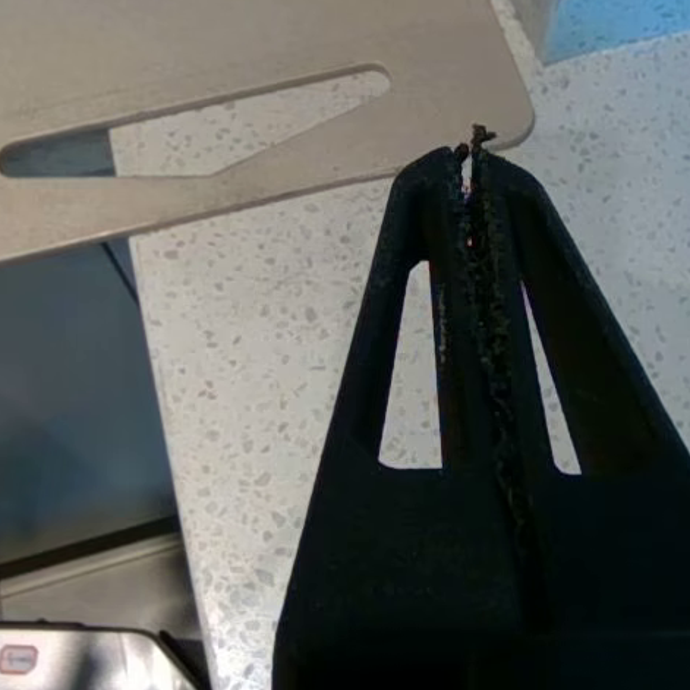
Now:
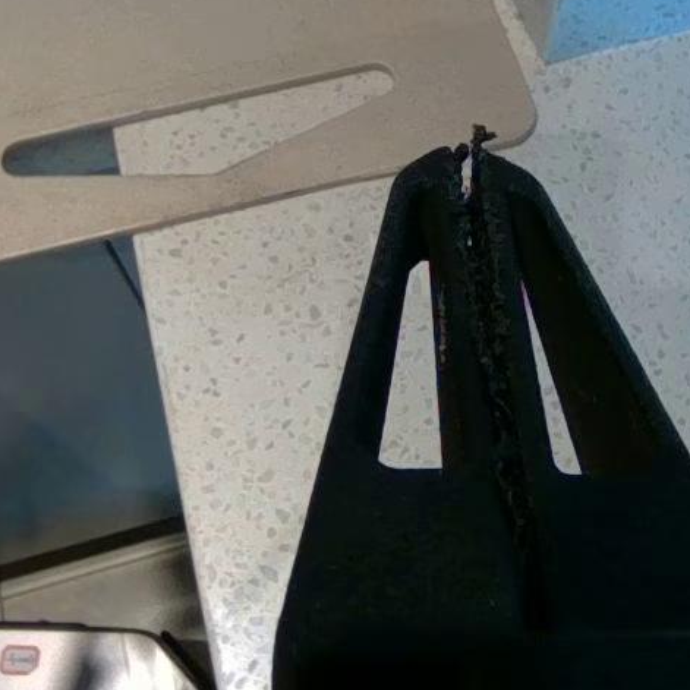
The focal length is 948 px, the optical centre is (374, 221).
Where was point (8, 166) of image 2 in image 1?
[3, 167]
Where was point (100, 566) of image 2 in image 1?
[98, 565]
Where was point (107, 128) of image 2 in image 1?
[103, 129]
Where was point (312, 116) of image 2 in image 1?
[309, 117]
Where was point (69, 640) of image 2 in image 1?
[67, 640]
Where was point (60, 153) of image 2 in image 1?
[55, 154]
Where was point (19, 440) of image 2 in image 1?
[16, 440]
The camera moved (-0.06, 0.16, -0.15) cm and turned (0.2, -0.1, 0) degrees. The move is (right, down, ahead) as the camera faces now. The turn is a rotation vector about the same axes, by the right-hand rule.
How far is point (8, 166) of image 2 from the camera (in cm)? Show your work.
Same point in image 1: (3, 167)
Lens distortion: small
Without the rotation = (3, 167) rotated by (-0.2, 0.1, 0) degrees = (5, 170)
Shift in y = 170 - 166 = 4 px, too small to triangulate
Estimated depth ~ 35.5 cm
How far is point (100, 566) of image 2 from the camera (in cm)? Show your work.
Same point in image 1: (98, 565)
Lens distortion: small
Without the rotation = (98, 565) rotated by (-0.2, 0.1, 0) degrees = (99, 569)
Shift in y = 569 - 566 = 3 px, too small to triangulate
Estimated depth ~ 115.0 cm
